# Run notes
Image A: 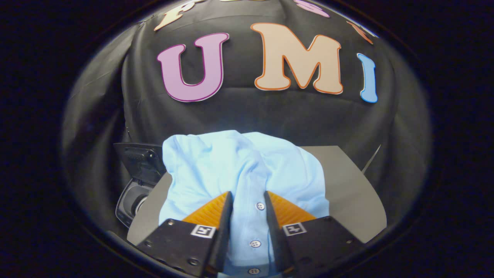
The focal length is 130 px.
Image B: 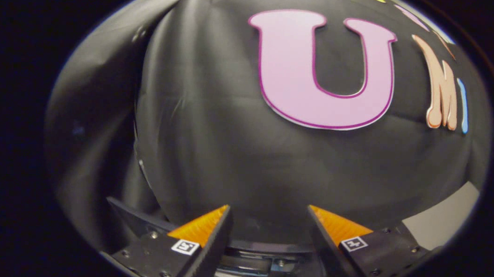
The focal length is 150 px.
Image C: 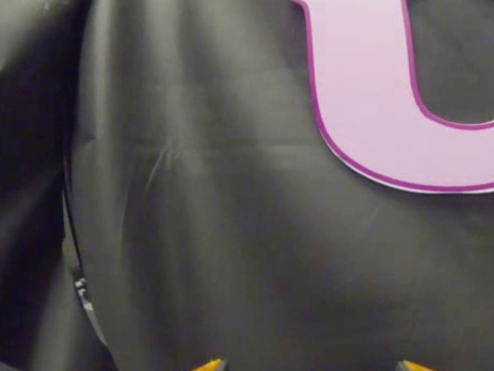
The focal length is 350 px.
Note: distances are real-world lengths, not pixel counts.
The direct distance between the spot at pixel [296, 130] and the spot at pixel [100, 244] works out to 26 centimeters.
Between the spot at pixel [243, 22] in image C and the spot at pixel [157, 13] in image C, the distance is 12 centimeters.
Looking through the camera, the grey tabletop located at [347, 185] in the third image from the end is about 17 centimeters away.
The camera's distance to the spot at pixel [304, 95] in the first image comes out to 37 centimeters.
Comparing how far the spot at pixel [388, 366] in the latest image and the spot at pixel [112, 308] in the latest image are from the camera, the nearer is the spot at pixel [388, 366] in the latest image.
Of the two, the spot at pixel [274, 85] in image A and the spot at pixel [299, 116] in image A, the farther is the spot at pixel [299, 116] in image A.
